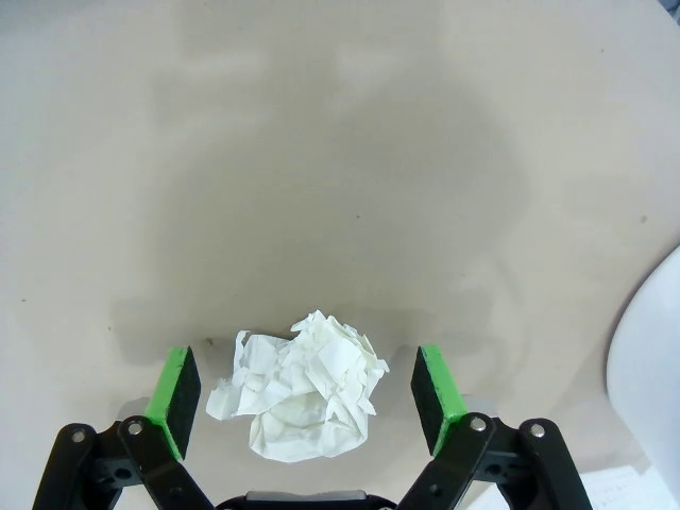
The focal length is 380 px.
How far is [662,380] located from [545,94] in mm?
140

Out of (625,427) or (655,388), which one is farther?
(625,427)

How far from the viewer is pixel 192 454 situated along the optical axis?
17.4 cm

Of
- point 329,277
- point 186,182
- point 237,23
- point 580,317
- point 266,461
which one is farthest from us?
point 266,461

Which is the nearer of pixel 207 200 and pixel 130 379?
pixel 207 200

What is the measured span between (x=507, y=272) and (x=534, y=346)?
0.158 ft

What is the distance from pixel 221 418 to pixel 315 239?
0.072 meters

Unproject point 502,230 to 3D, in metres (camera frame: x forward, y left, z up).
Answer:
(0.131, -0.058, 0.013)

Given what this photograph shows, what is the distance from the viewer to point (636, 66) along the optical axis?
10.4 cm

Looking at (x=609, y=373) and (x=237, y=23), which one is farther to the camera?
(x=609, y=373)

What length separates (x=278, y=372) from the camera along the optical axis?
12.5cm

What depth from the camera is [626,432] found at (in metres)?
0.225

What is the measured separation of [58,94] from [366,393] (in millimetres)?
144

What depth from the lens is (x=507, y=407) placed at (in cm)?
17.9

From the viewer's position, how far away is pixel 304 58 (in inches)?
3.93

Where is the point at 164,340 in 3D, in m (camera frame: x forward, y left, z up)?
(0.139, 0.069, -0.030)

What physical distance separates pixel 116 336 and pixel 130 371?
0.019 metres

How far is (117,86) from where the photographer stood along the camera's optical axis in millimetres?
96

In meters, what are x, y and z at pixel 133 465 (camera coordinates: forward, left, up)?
(0.078, 0.052, -0.051)

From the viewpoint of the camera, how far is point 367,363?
0.126m

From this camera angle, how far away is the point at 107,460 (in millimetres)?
80

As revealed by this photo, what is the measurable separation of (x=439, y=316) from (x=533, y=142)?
0.074 metres

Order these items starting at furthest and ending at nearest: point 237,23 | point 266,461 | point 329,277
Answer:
point 266,461
point 329,277
point 237,23
